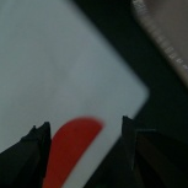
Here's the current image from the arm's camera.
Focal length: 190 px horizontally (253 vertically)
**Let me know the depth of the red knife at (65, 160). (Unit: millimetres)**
Roughly 247 millimetres.

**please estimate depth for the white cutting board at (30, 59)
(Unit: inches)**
Roughly 9.8 inches.

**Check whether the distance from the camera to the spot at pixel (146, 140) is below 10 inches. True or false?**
True.

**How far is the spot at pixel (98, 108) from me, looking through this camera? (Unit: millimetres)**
Roughly 243 millimetres.

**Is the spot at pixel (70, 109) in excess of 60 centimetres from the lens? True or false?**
False.

